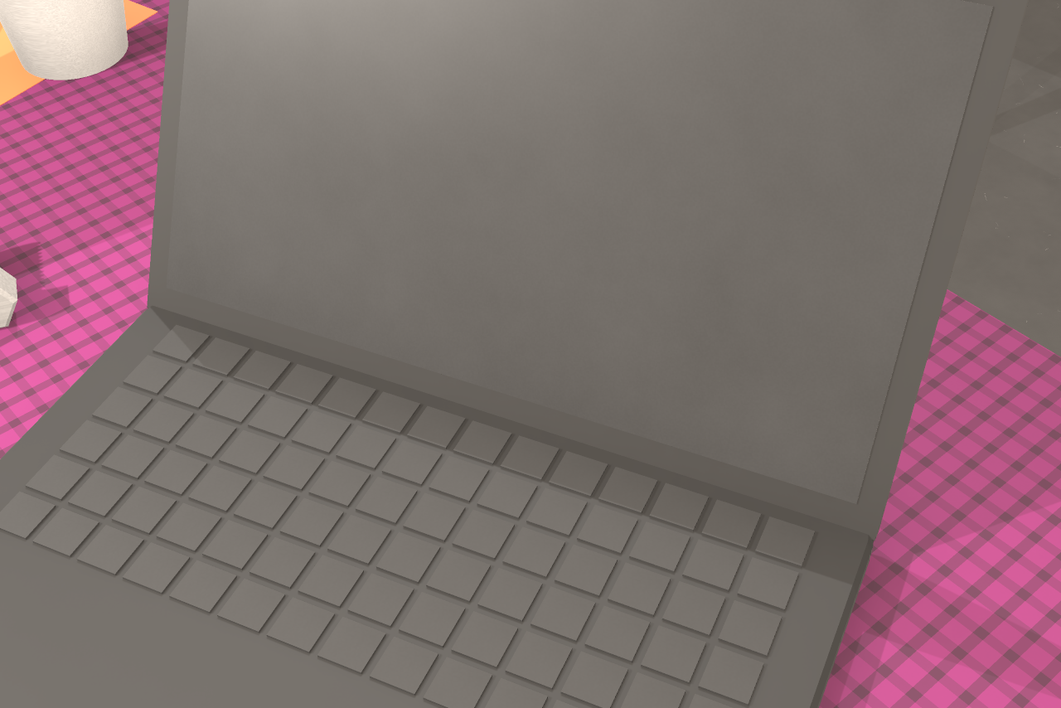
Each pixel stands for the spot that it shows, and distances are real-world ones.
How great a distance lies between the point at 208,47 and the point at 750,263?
0.726 feet

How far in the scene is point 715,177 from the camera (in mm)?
447

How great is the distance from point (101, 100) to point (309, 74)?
0.233 metres

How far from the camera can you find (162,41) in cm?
72.4

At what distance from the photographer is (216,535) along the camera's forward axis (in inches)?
18.22

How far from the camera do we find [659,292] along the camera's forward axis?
464mm

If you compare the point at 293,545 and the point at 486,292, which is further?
the point at 486,292

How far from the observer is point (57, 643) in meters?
0.434

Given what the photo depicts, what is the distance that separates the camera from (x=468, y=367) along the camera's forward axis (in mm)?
501

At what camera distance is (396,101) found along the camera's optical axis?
0.485m

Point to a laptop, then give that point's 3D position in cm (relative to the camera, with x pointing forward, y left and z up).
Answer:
(505, 356), at (49.4, 0.9, -0.1)

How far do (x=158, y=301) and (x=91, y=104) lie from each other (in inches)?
7.16

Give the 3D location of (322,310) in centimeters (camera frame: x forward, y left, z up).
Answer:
(51.9, 8.0, 1.7)

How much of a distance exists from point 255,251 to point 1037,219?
1301mm

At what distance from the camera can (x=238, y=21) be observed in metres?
0.502

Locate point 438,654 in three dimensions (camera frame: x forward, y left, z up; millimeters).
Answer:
(427, 29, -95)

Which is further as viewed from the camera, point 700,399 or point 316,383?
point 316,383

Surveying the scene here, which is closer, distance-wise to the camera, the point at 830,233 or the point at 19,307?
the point at 830,233
